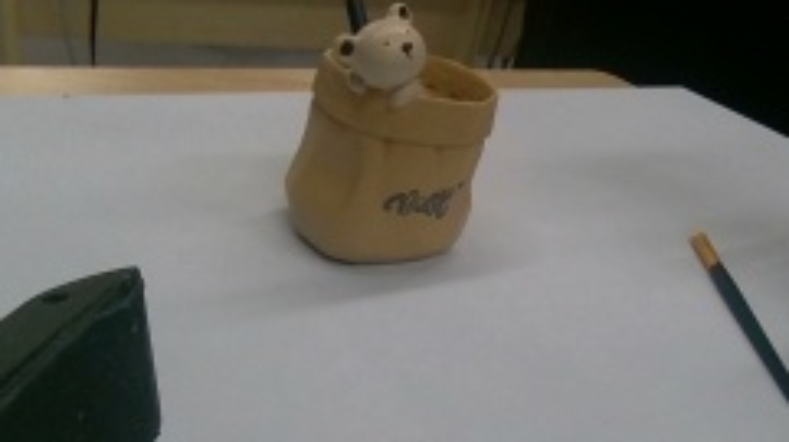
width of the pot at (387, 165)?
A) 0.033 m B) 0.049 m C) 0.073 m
C
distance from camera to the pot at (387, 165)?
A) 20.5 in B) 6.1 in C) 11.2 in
C
